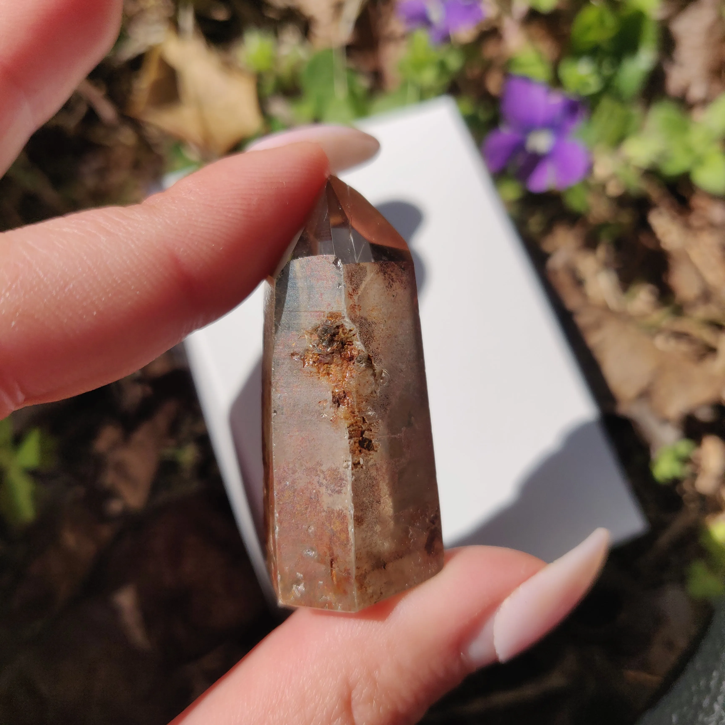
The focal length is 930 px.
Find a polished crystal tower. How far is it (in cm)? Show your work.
Position in the image: (345, 416)
Edges: (334, 177), (352, 608)
Size in pixels = sqrt((352 - 334)**2 + (608 - 177)**2) = 431 px
Real size ~ 4.5 cm
Distance from the camera = focal length * real size / size in pixels = 930 * 4.5 / 431 = 9.7 cm
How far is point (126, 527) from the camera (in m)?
0.144
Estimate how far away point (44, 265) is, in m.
0.105
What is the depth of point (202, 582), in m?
0.141
